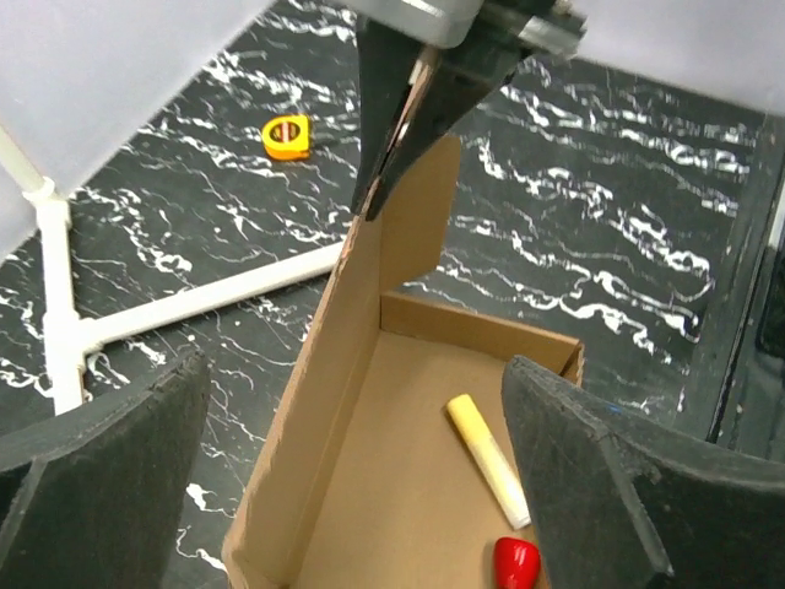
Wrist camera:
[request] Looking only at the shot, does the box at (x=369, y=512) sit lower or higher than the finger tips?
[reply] Lower.
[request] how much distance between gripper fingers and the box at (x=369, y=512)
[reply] ~345 mm.
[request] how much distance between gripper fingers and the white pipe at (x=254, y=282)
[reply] ~413 mm.
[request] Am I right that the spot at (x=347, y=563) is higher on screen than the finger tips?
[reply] No.
